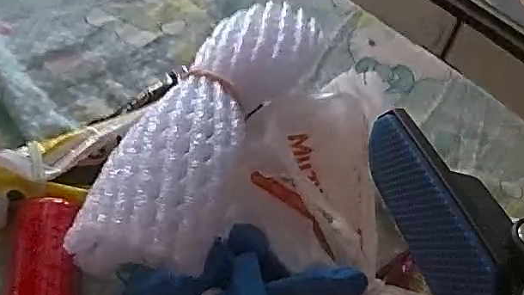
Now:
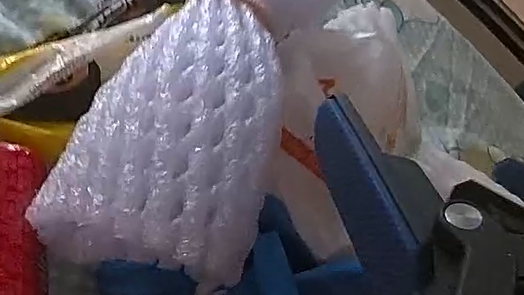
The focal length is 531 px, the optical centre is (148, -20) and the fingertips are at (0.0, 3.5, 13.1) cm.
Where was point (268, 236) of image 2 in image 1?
[246, 254]
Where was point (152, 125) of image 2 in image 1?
[141, 172]
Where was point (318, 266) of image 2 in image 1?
[289, 276]
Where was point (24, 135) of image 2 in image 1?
[67, 193]
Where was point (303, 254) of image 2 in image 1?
[277, 267]
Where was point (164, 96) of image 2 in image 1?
[147, 149]
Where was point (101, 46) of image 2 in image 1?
[124, 124]
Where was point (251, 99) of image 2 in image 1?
[211, 147]
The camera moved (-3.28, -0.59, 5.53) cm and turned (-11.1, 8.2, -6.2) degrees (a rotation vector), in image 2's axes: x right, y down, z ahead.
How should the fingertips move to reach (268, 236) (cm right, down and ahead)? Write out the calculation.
Match in image 1: (246, 254)
Lens distortion: noticeable, but triangulation still works here
Corrected for the turn = (246, 254) rotated by (11.1, -8.2, 6.2) degrees = (142, 136)
Disparity in x = 142 - 268 = -126 px
Pixels from centre = 142 - 148 = -6 px
Depth = (focal length × move right - pixels from centre × move ahead) / disparity = (531 × (-3.28) - (-6) × 5.53) / (-126) = (-1741.68 - (-33.18)) / (-126) = -1708.5 / (-126) = 13.6 cm
Right of the camera ≈ 3.4 cm
Down from the camera ≈ 7.3 cm
From the fingertips = (right, down, depth) - fingertips = (3.4, 7.3, 13.6) - (0.0, 3.5, 13.1) = (3.4, 3.8, 0.5) cm
Between the fingers? no
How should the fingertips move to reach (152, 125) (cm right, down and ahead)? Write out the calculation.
Match in image 1: (141, 172)
Lens distortion: small
Corrected for the turn = (141, 172) rotated by (11.1, -8.2, 6.2) degrees = (52, 58)
Disparity in x = 52 - 152 = -100 px
Pixels from centre = 52 - 148 = -96 px
Depth = (focal length × move right - pixels from centre × move ahead) / disparity = (531 × (-3.28) - (-96) × 5.53) / (-100) = (-1741.68 - (-530.88)) / (-100) = -1210.8 / (-100) = 12.1 cm
Right of the camera = (x - centre x) × depth / focal length = (152 - 148) × 12.1 / 531 = 0.1 cm
Down from the camera = (y - centre y) × depth / focal length = (125 - (-20)) × 12.1 / 531 = 3.3 cm
From the fingertips = (right, down, depth) - fingertips = (0.1, 3.3, 12.1) - (0.0, 3.5, 13.1) = (0.1, -0.2, -1.0) cm
Between the fingers? yes
